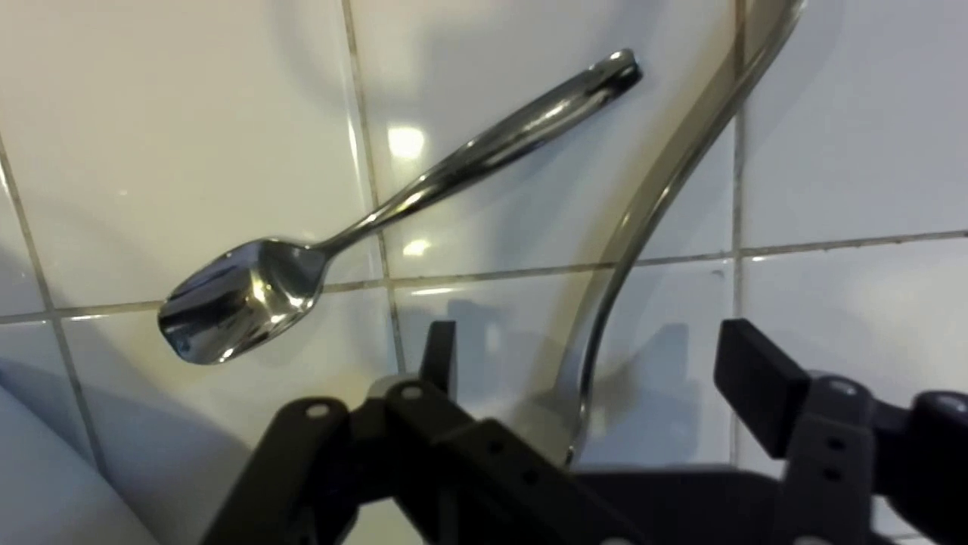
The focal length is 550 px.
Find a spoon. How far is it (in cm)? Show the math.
Location: (468, 160)
Edge pixels: (165, 339), (557, 136)
Span in the image = √((557 - 165)² + (339 - 136)²) = 441 px
Real span ≈ 13.4 cm
Distance from the camera = focal length × real span / span in the image = 550 × 13.4 / 441 = 16.7 cm
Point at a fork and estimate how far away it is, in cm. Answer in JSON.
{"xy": [644, 231], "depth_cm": 17.7}
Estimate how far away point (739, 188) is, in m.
0.176
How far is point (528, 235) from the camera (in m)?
0.180
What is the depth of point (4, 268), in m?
0.184
